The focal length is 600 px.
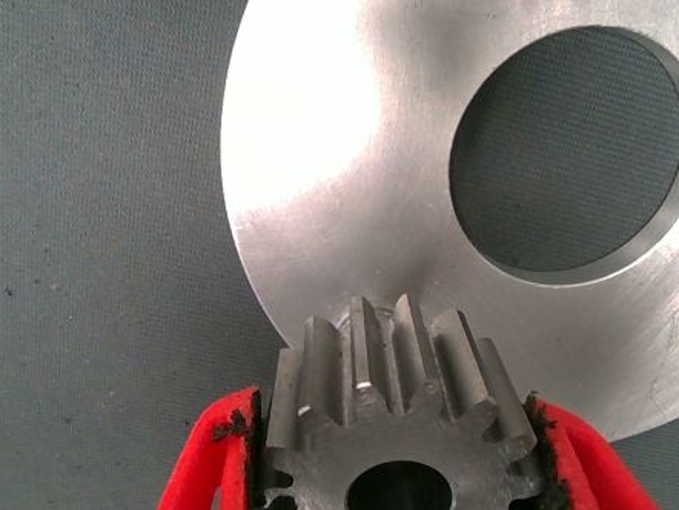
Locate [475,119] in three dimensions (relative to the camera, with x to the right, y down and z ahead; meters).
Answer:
(0.027, -0.027, 0.120)

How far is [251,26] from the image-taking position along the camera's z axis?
10.7 centimetres

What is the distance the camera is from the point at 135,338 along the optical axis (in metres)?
0.133

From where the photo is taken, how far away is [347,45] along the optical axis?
10.8 cm

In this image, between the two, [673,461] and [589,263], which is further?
[673,461]

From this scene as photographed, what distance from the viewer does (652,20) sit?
0.363ft

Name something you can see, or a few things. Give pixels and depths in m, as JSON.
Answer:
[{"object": "silver disc", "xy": [324, 205], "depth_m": 0.118}, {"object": "smaller gear", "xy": [397, 490], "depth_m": 0.088}]

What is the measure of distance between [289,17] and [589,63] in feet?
0.193

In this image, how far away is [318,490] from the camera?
81 mm

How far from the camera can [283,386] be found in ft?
0.279

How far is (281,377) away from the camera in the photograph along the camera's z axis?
0.283 feet

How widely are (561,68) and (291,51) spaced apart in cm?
5.3

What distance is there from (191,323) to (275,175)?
40mm

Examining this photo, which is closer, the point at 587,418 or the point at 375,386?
the point at 375,386

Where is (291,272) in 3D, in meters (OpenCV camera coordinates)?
(-0.010, 0.004, 0.124)

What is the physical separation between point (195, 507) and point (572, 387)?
3.75 inches

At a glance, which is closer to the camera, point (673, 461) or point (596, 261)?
point (596, 261)

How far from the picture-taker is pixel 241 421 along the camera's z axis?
0.082 metres
